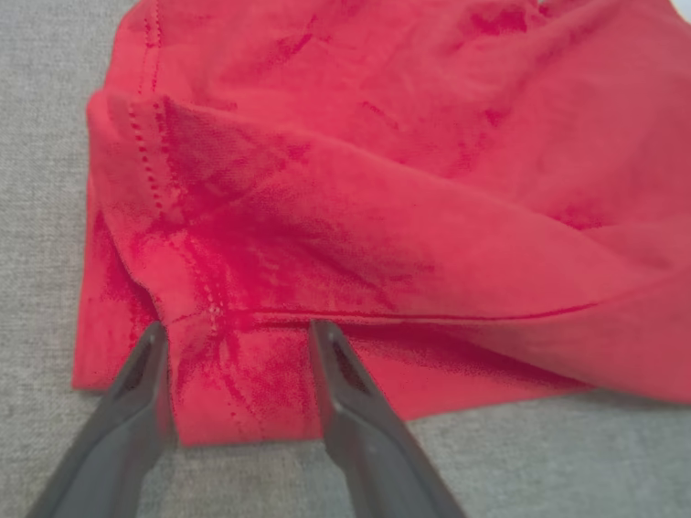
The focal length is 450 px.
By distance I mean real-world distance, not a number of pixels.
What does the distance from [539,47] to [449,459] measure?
6.75 inches

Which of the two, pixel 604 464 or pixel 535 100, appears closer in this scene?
pixel 604 464

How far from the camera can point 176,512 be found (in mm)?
92

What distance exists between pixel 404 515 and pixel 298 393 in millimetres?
52

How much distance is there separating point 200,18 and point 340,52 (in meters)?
0.06

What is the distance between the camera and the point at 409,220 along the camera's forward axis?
11.3 centimetres

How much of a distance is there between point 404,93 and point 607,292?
0.308ft

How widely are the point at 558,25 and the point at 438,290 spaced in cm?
16.3

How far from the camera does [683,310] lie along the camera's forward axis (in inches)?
5.39

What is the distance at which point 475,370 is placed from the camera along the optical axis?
13.5 centimetres

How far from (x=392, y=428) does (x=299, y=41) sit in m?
0.15

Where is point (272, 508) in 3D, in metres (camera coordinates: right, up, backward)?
(-0.017, -0.060, -0.100)

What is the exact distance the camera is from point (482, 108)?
0.587 ft

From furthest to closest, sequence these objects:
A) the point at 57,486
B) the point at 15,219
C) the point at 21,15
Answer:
the point at 21,15, the point at 15,219, the point at 57,486

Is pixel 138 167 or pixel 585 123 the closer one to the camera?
pixel 138 167

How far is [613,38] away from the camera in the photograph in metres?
0.23

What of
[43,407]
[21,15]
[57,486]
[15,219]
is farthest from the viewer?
[21,15]

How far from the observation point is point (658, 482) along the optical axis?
0.14m

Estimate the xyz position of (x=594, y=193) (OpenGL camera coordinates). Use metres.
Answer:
(0.083, 0.022, -0.172)

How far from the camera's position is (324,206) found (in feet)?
0.35

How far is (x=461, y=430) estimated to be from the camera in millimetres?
128

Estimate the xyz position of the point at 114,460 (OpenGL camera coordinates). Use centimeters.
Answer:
(-3.6, -3.2, -6.2)

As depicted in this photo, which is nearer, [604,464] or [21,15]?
[604,464]
